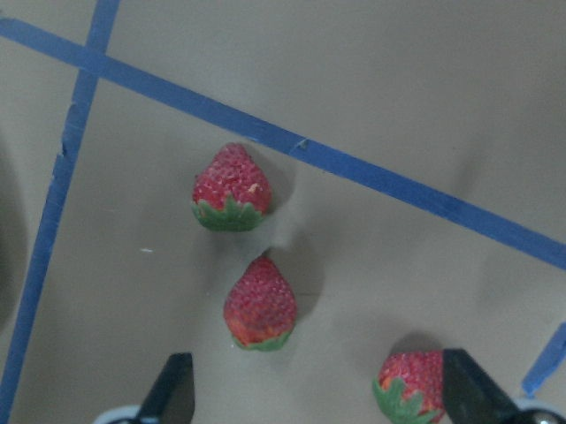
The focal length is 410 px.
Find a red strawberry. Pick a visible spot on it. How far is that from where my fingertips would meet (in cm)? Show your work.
Where the fingertips would meet: pixel (315, 361), depth ~ 16.0 cm
Red strawberry: pixel (260, 306), depth ~ 16.9 cm
Forward = object depth - fingertip depth = 16.9 - 16.0 = 0.9 cm
Right of the fingertips ~ -2.2 cm
Down from the fingertips ~ -1.9 cm
Total distance = sqrt(forward**2 + right**2 + down**2) = sqrt(0.9**2 + (-2.2)**2 + (-1.9)**2) = 3.0 cm
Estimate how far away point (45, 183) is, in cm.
19.5
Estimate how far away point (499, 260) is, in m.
0.174
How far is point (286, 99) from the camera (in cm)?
17.2
